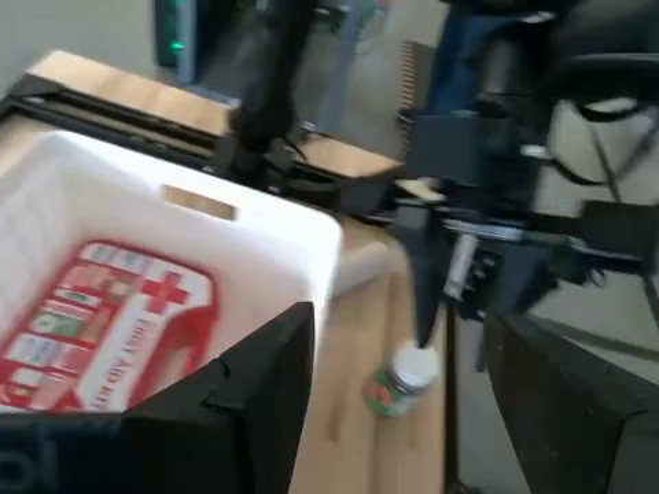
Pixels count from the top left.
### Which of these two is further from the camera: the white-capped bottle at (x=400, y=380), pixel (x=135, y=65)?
Pixel (x=135, y=65)

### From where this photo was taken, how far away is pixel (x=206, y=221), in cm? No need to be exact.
48 cm

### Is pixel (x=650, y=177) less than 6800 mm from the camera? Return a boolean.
True

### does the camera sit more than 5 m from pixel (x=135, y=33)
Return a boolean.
False

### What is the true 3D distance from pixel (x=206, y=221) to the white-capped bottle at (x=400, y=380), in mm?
276 mm

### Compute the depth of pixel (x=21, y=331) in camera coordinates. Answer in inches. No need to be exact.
17 in

